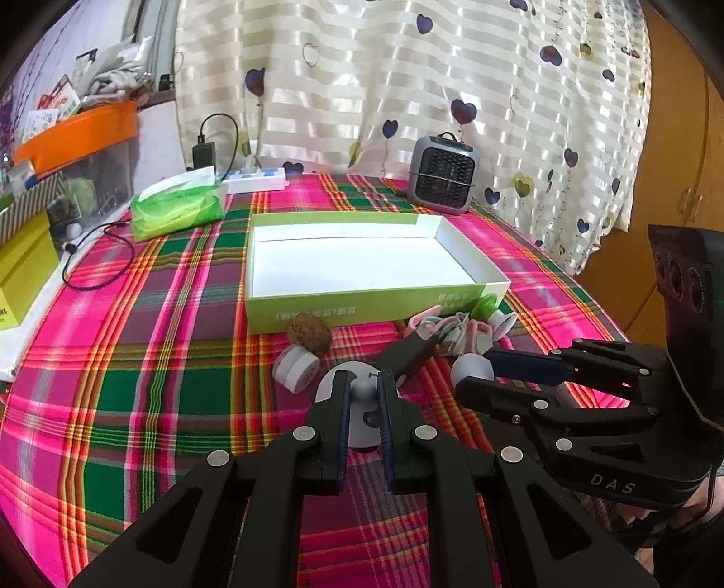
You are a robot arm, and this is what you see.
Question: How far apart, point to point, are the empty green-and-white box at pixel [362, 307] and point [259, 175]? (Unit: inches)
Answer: ~14.7 inches.

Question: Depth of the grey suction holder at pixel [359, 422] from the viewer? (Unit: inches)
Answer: ~4.6 inches.

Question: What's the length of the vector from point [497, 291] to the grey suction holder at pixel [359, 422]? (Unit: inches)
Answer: ~7.9 inches.

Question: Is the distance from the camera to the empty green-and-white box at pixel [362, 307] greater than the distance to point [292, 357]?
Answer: Yes.

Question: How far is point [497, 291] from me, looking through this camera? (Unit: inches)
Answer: ~9.8 inches.

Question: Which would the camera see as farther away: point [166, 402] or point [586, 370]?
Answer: Point [166, 402].

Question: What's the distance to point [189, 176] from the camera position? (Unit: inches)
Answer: ~11.8 inches.

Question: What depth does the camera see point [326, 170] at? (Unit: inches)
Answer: ~22.0 inches.

